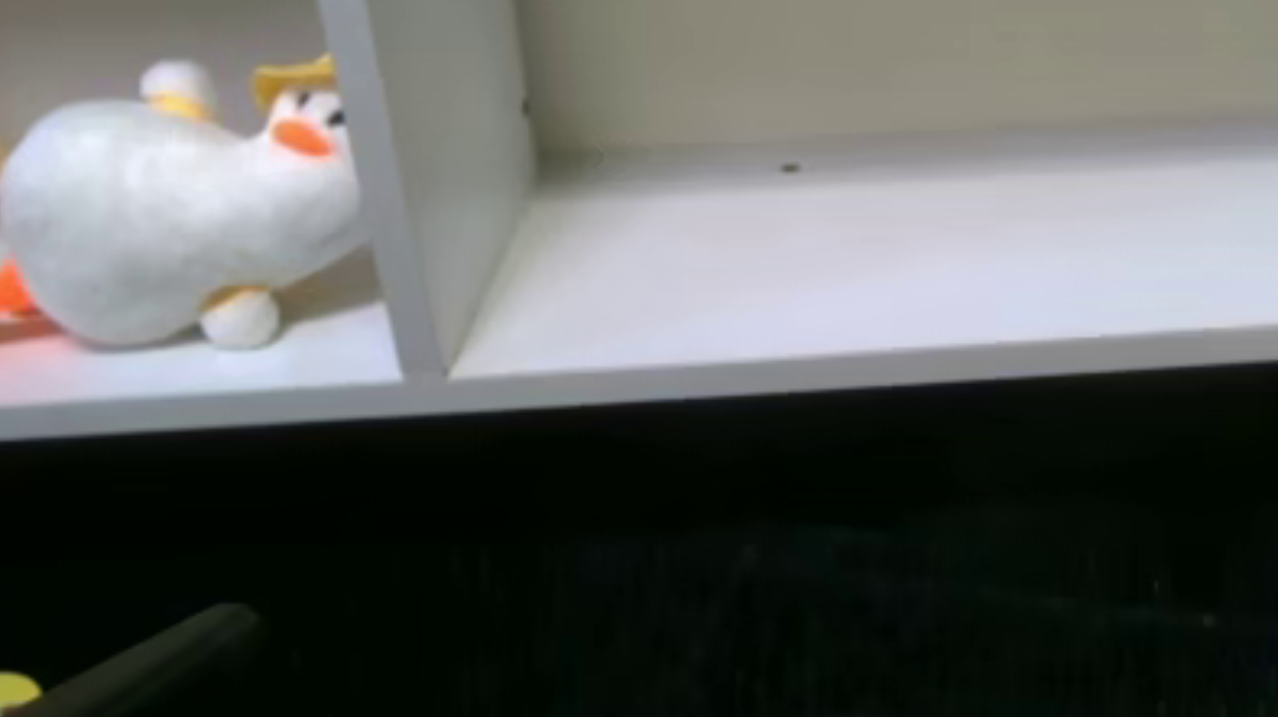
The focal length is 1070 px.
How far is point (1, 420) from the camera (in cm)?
31.6
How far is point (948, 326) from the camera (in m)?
0.330
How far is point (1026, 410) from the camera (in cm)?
44.6
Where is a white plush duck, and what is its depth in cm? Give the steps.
Location: (173, 218)
Edge pixels: (93, 106), (107, 346)
Apparent span = sqrt((107 - 93)**2 + (346 - 106)**2) = 240 px
Actual span ~ 7.5 cm
Distance = focal length * actual span / apparent span = 1070 * 7.5 / 240 = 33.4 cm
